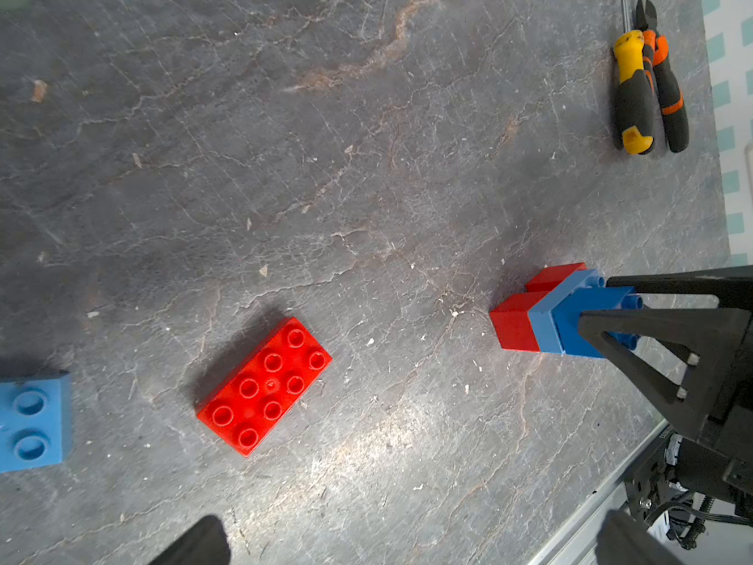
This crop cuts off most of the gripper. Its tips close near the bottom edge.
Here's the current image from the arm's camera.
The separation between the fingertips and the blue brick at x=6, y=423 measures 160 mm.
